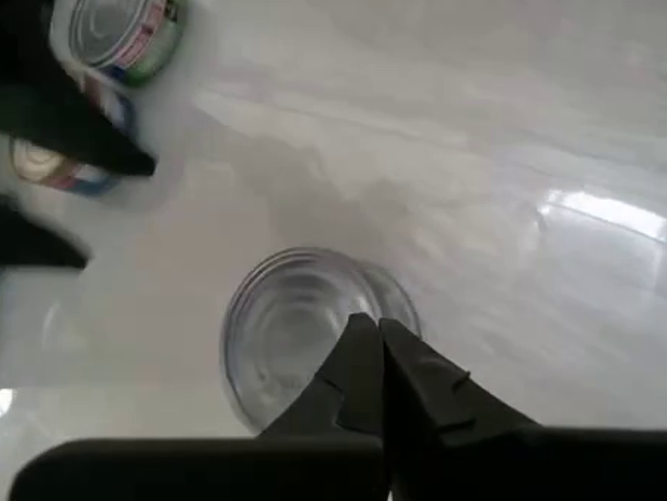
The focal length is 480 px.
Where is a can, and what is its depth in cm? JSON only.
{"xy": [288, 334], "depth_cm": 20.3}
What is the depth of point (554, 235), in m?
0.187
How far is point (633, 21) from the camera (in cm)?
18.7
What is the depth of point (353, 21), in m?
0.258
